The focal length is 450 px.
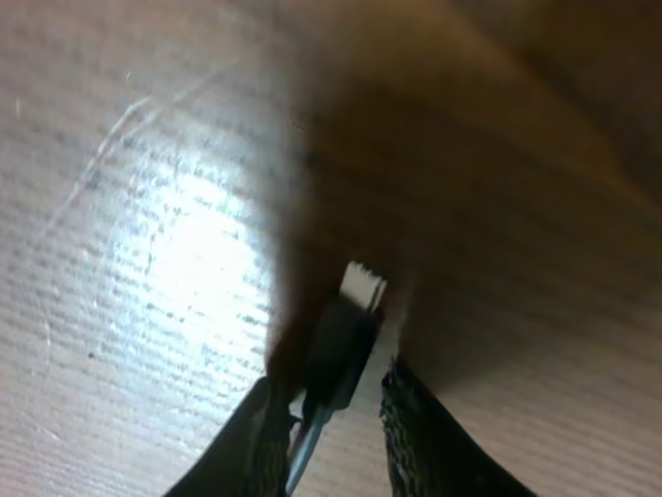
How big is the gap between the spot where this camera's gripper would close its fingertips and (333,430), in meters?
0.011

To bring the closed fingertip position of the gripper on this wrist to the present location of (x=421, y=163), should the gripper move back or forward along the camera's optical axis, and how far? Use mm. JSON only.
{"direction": "back", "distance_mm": 19}

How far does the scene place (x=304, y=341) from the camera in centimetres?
9.3

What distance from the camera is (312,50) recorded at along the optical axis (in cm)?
6.9

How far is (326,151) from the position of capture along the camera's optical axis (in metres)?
0.076

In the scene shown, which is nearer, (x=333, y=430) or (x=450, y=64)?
(x=450, y=64)

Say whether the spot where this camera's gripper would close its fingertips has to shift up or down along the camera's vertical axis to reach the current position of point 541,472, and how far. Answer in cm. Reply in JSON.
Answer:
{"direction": "down", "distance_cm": 1.9}

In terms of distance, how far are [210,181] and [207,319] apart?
0.029 m

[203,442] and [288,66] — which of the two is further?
[203,442]

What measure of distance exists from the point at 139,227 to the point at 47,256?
0.069ft

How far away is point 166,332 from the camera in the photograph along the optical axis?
93 millimetres

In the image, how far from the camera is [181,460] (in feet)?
0.360

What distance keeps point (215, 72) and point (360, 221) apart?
0.035 meters

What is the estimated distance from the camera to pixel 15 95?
0.073m

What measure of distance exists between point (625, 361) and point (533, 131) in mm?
54

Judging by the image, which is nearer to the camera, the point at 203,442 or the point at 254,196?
the point at 254,196

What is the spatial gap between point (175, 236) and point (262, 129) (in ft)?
0.087

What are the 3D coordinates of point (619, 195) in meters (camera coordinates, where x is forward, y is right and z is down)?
(0.077, 0.050, -0.009)

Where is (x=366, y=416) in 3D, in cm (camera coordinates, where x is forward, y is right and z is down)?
(10.0, 0.8, 3.8)

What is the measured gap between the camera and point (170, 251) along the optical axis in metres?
0.085

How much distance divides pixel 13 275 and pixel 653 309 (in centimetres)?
12.6

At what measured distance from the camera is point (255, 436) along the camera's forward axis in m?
0.069

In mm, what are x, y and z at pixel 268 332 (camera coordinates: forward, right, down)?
(92, -13, 17)

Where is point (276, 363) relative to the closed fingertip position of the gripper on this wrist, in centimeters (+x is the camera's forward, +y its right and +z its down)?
(0.1, -0.9, -1.0)

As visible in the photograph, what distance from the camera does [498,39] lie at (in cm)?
6.7
